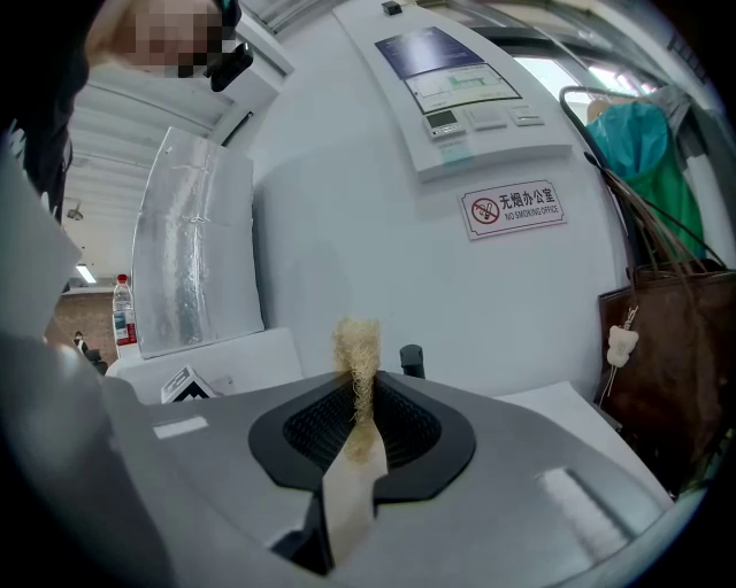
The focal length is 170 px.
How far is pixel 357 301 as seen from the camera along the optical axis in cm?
45.0

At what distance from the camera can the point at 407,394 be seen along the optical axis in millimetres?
74

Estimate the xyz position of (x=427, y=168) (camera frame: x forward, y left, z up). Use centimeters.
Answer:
(33.8, -12.9, 27.6)

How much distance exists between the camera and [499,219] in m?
0.320

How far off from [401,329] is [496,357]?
0.228m

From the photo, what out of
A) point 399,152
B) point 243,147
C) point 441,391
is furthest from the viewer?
point 243,147

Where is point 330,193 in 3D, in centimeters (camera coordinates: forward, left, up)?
(48.1, 12.0, 29.1)

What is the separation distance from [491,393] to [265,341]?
0.603 meters

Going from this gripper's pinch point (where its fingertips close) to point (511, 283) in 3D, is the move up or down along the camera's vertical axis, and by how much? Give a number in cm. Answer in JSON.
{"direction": "up", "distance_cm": 6.6}

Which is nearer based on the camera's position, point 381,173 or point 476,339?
point 476,339

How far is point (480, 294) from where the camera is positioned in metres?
0.340

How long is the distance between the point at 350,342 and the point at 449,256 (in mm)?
337

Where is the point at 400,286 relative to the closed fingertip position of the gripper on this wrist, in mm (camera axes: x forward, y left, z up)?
(302, -79, 60)

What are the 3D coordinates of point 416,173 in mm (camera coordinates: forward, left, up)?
(389, -119, 296)

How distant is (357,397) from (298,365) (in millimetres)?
508

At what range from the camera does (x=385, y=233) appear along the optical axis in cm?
42.1

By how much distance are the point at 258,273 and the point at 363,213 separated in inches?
18.48

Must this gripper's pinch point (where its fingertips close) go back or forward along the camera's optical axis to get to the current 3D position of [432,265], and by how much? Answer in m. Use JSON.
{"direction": "forward", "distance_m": 0.273}

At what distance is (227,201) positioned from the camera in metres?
0.432

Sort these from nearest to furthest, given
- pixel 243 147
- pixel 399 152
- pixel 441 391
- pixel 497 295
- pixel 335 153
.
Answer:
pixel 441 391, pixel 497 295, pixel 399 152, pixel 335 153, pixel 243 147

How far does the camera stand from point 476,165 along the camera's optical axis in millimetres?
320

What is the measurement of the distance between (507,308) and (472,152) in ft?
1.163

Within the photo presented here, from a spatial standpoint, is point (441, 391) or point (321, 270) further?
point (321, 270)

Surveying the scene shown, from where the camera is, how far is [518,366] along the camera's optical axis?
30.1cm

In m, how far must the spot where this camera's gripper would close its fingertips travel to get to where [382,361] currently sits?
0.345

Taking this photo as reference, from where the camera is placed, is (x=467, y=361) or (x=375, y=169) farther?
(x=375, y=169)

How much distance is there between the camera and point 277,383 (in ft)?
1.407
